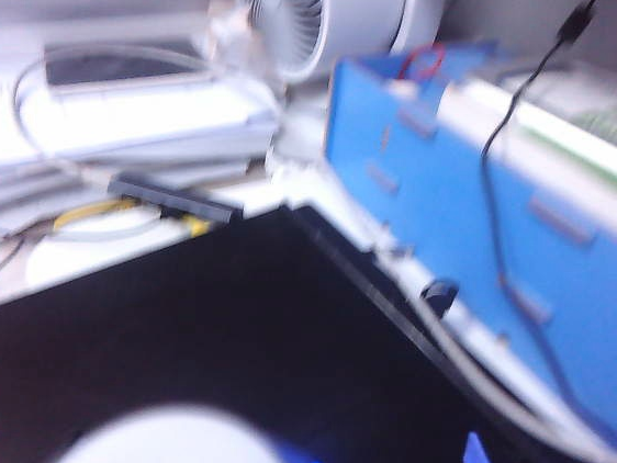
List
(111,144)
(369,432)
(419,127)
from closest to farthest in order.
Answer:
(369,432)
(419,127)
(111,144)

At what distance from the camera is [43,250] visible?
38.3cm

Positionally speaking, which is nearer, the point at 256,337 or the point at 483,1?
the point at 256,337

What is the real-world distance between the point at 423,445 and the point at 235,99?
1.397 ft

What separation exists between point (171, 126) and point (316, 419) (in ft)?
1.162

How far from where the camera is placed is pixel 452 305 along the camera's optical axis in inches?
13.92

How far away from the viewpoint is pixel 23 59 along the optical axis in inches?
22.88

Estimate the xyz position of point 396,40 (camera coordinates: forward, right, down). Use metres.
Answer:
(0.520, 0.092, -0.199)

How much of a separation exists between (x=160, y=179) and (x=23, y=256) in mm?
140

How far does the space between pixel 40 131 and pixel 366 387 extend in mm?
391

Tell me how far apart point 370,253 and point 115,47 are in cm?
43.6

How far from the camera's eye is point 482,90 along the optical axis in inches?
13.96

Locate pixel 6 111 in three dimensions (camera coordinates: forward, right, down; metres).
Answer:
(0.493, -0.291, -0.116)

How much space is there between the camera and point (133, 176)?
1.423 feet

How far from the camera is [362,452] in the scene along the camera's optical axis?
0.793ft

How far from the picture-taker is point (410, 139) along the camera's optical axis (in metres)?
0.367

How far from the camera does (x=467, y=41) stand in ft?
1.749

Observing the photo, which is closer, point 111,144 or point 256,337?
point 256,337

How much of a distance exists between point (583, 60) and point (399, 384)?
0.323 metres

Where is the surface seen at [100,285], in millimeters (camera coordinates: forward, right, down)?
(322, -132, 35)

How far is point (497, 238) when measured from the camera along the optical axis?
1.024 ft

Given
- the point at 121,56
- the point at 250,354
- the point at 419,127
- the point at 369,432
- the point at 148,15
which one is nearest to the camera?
the point at 369,432

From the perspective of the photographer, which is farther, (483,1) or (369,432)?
(483,1)
